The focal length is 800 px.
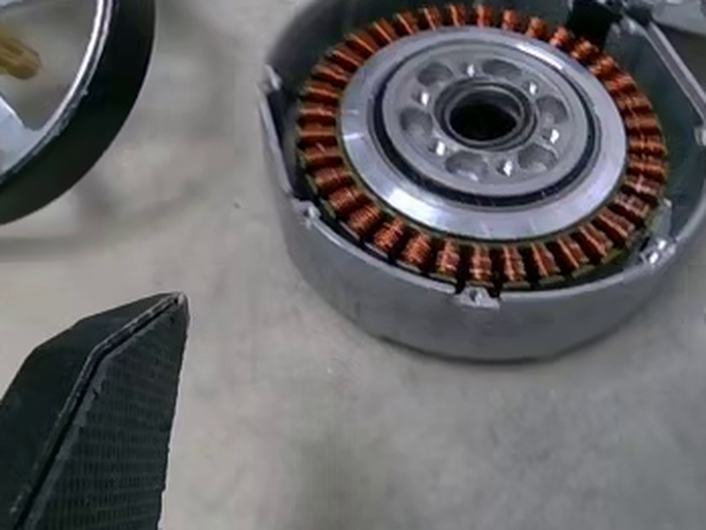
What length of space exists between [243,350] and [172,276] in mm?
22

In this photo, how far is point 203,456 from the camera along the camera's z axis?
0.14 meters

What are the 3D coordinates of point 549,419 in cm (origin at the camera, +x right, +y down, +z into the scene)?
(3.6, 2.8, 14.8)

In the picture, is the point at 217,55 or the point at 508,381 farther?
the point at 217,55

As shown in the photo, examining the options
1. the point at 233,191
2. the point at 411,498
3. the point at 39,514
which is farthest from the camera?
the point at 233,191

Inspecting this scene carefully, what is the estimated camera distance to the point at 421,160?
15.2cm

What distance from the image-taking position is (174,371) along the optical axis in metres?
0.10

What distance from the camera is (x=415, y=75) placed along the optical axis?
0.17 m

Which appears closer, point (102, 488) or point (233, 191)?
point (102, 488)

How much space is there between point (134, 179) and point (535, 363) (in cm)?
9.2

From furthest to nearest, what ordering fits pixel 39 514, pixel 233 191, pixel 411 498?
pixel 233 191
pixel 411 498
pixel 39 514

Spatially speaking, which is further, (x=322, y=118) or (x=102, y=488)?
(x=322, y=118)

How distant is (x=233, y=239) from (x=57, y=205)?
0.125 feet

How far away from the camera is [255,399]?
0.483 ft

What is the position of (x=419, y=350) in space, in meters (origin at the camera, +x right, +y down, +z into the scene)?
(0.013, 0.017, 0.154)

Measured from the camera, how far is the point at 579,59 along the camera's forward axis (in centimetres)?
17.5

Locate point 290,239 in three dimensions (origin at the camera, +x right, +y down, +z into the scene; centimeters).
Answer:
(-1.2, -0.5, 15.7)

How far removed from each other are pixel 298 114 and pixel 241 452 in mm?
68

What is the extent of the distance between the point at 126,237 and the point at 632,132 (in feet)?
0.35

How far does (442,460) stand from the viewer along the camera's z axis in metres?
0.14

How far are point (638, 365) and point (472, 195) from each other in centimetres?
4.7

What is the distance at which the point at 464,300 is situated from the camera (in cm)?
13.5

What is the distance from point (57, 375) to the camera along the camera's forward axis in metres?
0.07
